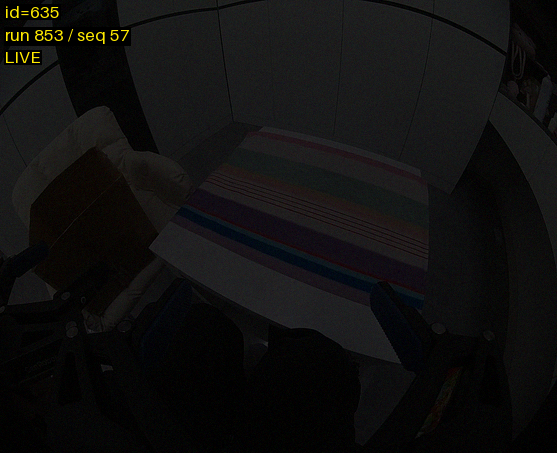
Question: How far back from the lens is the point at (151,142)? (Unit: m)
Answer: 1.137

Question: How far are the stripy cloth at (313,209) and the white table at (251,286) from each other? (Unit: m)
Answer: 0.212

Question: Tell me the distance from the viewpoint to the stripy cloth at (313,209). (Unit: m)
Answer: 0.463

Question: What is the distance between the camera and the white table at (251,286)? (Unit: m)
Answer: 0.362

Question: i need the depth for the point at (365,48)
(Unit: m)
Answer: 0.809

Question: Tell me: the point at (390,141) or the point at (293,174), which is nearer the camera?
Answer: point at (293,174)

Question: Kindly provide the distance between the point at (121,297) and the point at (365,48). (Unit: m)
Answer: 1.453

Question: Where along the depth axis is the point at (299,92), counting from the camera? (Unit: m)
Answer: 1.242

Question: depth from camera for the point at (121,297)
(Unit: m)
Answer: 0.390

